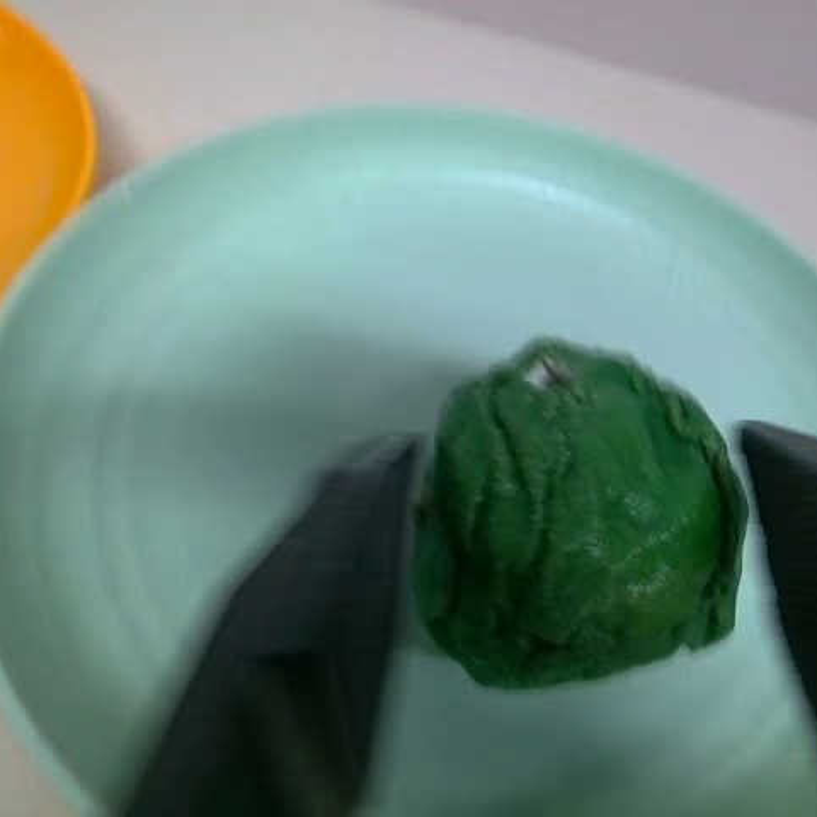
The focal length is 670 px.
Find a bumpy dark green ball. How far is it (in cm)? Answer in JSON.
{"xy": [574, 511], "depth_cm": 8.9}
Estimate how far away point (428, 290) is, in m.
0.18
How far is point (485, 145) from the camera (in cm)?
19.9
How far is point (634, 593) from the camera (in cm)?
8.7
